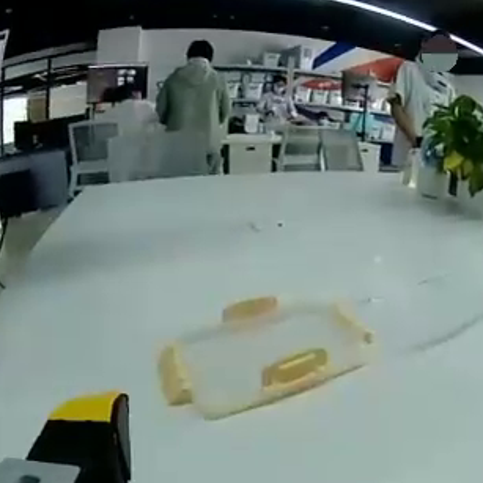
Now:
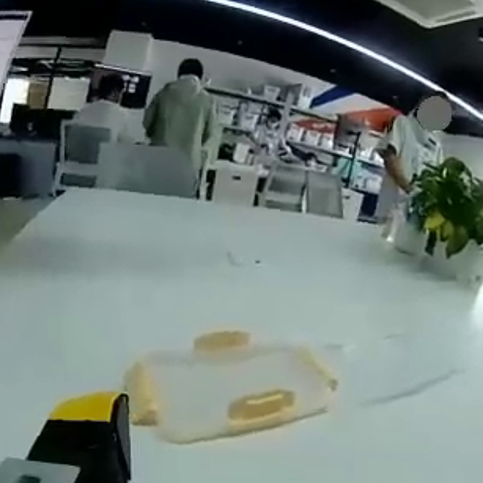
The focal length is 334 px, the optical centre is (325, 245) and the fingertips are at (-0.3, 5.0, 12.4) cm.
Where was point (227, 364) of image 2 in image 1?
[256, 332]
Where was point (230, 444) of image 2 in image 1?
[266, 411]
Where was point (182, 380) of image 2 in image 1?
[213, 354]
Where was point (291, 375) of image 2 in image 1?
[323, 333]
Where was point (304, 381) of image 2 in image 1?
[337, 338]
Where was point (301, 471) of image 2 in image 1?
[340, 430]
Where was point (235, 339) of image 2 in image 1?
[262, 305]
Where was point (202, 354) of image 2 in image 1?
[230, 326]
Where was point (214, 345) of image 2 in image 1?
[242, 315]
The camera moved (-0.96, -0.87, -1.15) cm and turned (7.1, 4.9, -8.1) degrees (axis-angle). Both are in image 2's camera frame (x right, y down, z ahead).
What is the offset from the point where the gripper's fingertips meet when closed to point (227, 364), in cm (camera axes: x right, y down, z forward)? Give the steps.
Match in image 1: (256, 332)
Lens distortion: too large to triangulate
Depth ≈ 32.6 cm
Right of the camera ≈ -10.4 cm
Down from the camera ≈ 12.5 cm
Offset = (right, down, depth) - fingertips = (-10.4, 12.5, 32.6) - (-0.3, 5.0, 12.4) = (-10.1, 7.5, 20.2) cm
Between the fingers? no
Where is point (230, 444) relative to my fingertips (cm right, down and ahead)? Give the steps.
Match in image 1: (266, 411)
Lens distortion: too large to triangulate
Depth ≈ 22.4 cm
Right of the camera ≈ -7.6 cm
Down from the camera ≈ 15.8 cm
Offset = (right, down, depth) - fingertips = (-7.6, 15.8, 22.4) - (-0.3, 5.0, 12.4) = (-7.3, 10.8, 10.0) cm
Between the fingers? no
